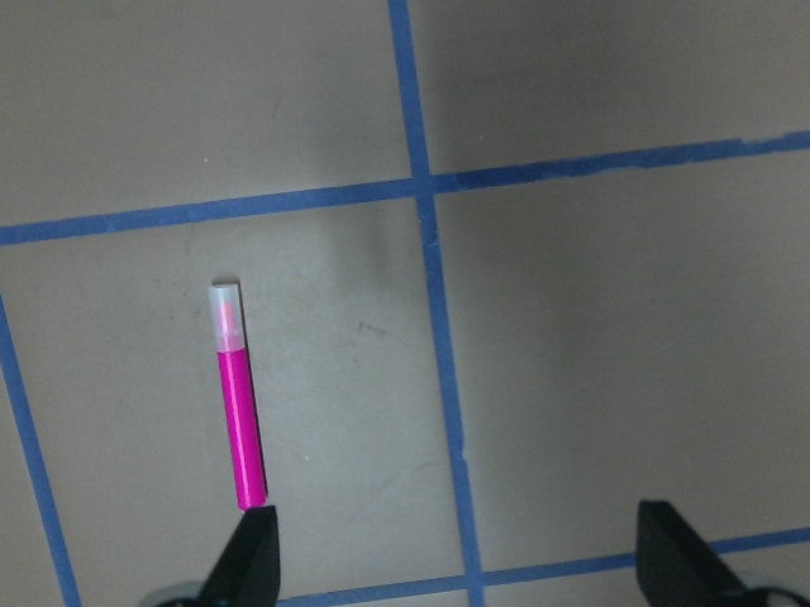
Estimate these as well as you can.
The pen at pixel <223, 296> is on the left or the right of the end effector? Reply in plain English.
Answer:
Aligning the TCP with the pen at pixel <223, 296> requires a shift to the left.
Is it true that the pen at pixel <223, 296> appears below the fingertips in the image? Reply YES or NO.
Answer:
NO.
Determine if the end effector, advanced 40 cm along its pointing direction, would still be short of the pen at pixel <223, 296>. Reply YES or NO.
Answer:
NO
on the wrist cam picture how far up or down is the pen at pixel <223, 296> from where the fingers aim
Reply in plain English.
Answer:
Looking through the wrist camera, the vertical separation between the gripper's forward line and the pen at pixel <223, 296> is 4.4 cm up.
